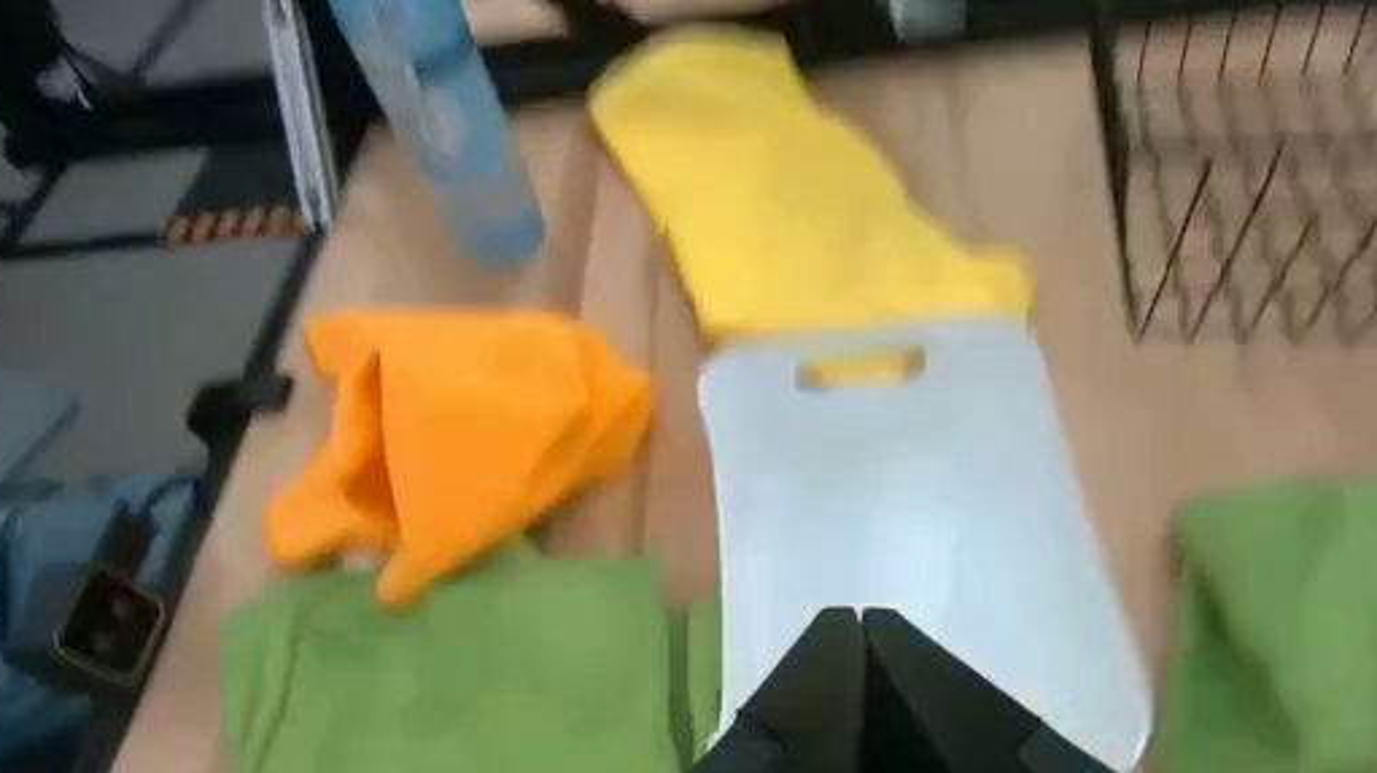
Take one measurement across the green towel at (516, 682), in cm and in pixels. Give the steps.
Real size ~ 20.7 cm
Edge pixels: (225, 691), (715, 677)
Size in pixels = sqrt((715 - 225)**2 + (691 - 677)**2) = 490 px
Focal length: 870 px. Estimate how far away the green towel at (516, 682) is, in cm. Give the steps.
Distance = focal length * real size / size in pixels = 870 * 20.7 / 490 = 36.8 cm
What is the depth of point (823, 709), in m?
0.076
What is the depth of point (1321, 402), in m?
0.406
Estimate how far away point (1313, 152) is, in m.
0.501
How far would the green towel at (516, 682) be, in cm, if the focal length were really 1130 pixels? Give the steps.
Distance = focal length * real size / size in pixels = 1130 * 20.7 / 490 = 47.7 cm
